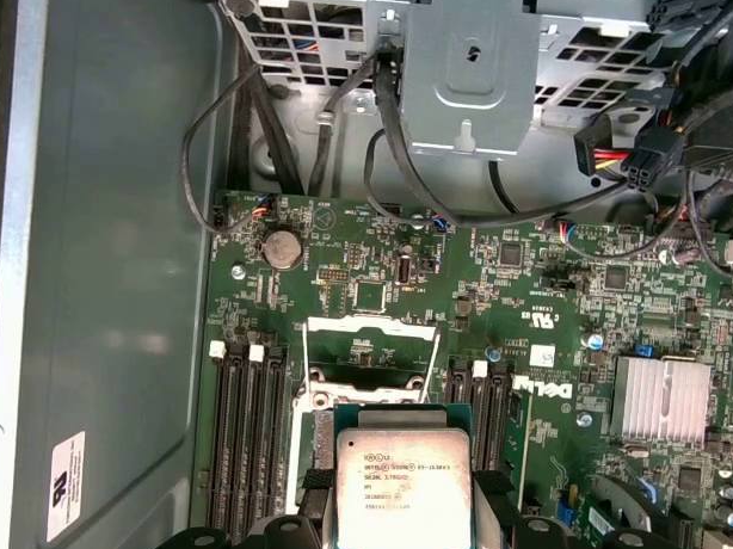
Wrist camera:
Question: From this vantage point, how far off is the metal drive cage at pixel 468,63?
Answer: About 174mm.

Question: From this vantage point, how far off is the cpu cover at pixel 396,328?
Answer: About 256mm.

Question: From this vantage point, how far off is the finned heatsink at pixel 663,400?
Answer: About 244mm.

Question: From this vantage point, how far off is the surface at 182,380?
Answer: About 239mm.

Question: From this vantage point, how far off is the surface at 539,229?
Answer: About 255mm.

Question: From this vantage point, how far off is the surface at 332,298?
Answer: About 256mm.

